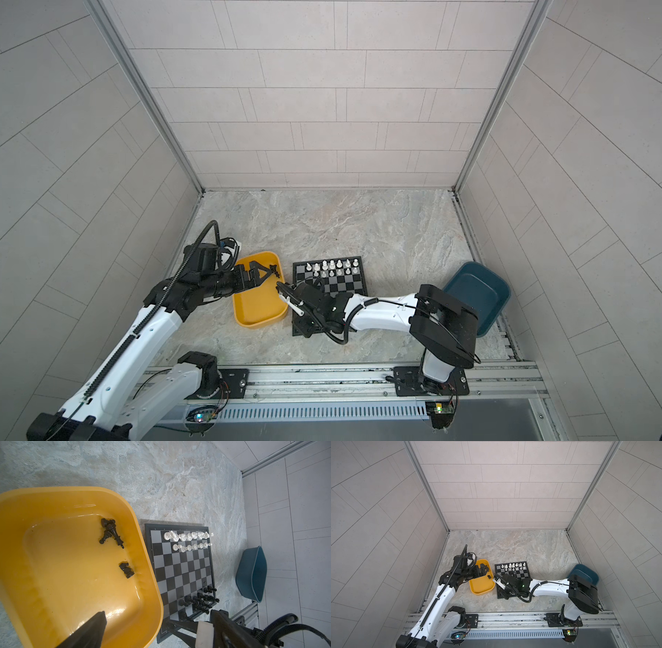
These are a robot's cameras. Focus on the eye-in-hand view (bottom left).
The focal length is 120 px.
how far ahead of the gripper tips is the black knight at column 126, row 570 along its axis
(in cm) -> around 13.1 centimetres
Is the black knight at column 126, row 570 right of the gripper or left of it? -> left
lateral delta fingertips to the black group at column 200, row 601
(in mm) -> 125 millimetres to the right
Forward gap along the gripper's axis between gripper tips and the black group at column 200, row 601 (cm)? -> around 18.4 centimetres
